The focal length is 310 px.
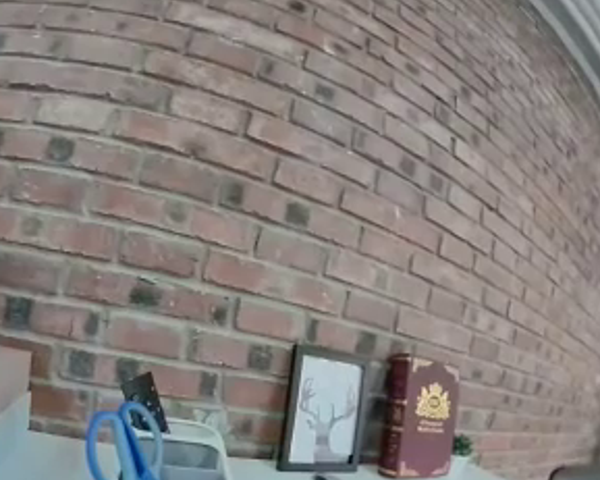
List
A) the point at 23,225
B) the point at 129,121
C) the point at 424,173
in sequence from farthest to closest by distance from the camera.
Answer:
1. the point at 424,173
2. the point at 129,121
3. the point at 23,225

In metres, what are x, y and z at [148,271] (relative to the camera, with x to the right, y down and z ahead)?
(-0.213, 0.035, 0.418)

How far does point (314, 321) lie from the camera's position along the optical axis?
50.8 centimetres

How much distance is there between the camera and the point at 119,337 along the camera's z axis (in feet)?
1.256

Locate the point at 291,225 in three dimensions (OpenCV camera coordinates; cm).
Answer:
(-1.3, -2.4, 52.0)

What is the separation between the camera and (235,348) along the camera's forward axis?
44.7cm

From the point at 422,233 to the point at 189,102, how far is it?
1.570ft

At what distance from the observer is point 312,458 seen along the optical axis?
0.414 metres

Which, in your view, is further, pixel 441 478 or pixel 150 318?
pixel 441 478

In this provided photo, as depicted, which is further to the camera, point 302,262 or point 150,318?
point 302,262

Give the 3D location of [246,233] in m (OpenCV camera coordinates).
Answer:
(-0.081, -0.011, 0.486)

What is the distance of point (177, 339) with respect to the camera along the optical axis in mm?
415

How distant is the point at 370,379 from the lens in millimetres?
536

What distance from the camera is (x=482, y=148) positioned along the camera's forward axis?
2.550 feet

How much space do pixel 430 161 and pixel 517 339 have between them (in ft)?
1.752

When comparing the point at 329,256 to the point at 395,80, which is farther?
the point at 395,80

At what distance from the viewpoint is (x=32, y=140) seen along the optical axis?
38.5 centimetres

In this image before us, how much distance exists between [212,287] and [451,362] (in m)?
0.540

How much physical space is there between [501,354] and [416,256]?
397 millimetres

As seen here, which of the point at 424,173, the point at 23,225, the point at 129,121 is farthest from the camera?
the point at 424,173

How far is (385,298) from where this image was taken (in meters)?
0.576

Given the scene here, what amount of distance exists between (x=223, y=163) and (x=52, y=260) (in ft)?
0.934

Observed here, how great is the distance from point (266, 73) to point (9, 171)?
0.428 meters
